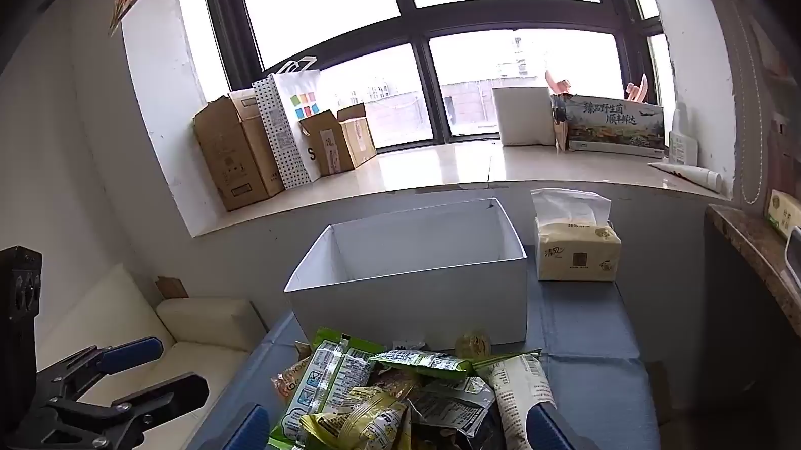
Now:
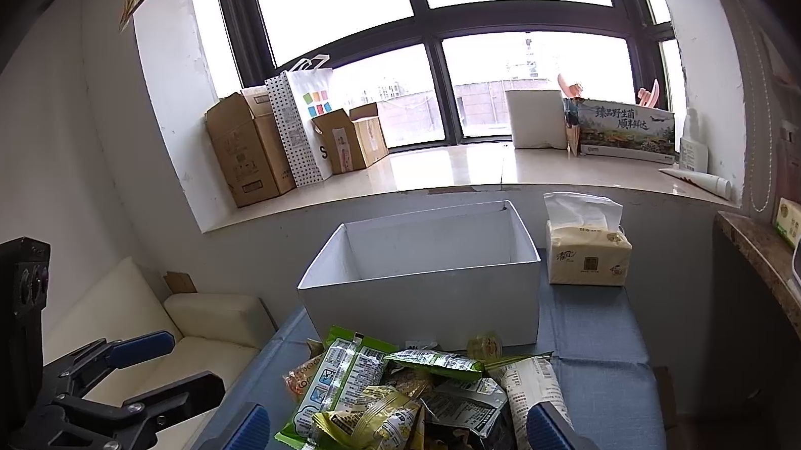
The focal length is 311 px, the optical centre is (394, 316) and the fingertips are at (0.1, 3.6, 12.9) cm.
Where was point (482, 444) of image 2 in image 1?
[469, 444]
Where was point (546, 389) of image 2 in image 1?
[535, 387]
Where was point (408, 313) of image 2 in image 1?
[395, 313]
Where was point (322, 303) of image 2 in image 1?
[310, 305]
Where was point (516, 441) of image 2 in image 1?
[505, 440]
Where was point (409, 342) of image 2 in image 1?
[397, 342]
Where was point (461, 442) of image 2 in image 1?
[449, 442]
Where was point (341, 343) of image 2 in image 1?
[327, 345]
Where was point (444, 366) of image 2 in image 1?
[429, 366]
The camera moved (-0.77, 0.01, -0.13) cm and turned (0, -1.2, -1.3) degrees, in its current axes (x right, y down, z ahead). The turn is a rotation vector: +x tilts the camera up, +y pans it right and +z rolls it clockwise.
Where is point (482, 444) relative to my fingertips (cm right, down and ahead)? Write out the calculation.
Same point in image 1: (469, 444)
Lens distortion: small
Corrected for the turn = (469, 444) rotated by (0, 1.2, 1.3) degrees = (473, 446)
Parallax in x = 473 - 482 = -9 px, too small to triangulate
Estimated depth ~ 22.3 cm
Right of the camera ~ 6.8 cm
Down from the camera ~ 10.1 cm
Offset = (right, down, depth) - fingertips = (6.8, 10.1, 22.3) - (0.1, 3.6, 12.9) = (6.7, 6.5, 9.4) cm
If I closed now, would that point be between the fingertips? no
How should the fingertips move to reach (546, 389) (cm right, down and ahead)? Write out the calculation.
Same point in image 1: (535, 387)
Lens distortion: too large to triangulate
Estimated depth ~ 25.7 cm
Right of the camera ~ 14.0 cm
Down from the camera ~ 6.7 cm
Offset = (right, down, depth) - fingertips = (14.0, 6.7, 25.7) - (0.1, 3.6, 12.9) = (13.9, 3.1, 12.8) cm
If I closed now, would that point be between the fingertips? no
